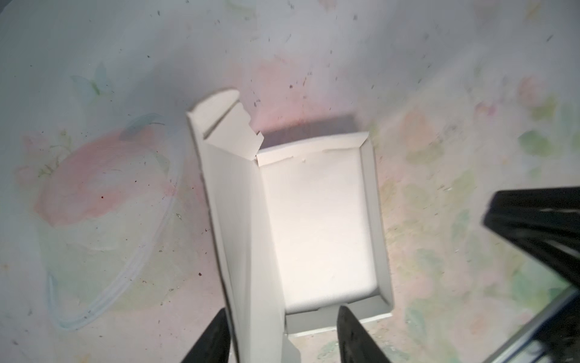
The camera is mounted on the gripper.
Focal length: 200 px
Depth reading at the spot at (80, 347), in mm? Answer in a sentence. Along the camera's viewing axis, the spot at (80, 347) is 263 mm out.
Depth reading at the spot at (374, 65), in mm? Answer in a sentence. In camera coordinates, the spot at (374, 65) has a depth of 251 mm.
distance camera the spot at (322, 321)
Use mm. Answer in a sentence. Measured from the camera, the spot at (322, 321) is 259 mm away.
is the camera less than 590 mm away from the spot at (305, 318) Yes.
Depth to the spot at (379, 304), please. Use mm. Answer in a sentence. From where the picture was taken, the spot at (379, 304) is about 272 mm away.
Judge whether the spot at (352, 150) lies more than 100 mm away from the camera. Yes.
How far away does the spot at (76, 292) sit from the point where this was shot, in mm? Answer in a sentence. The camera sees the spot at (76, 292) at a depth of 257 mm.
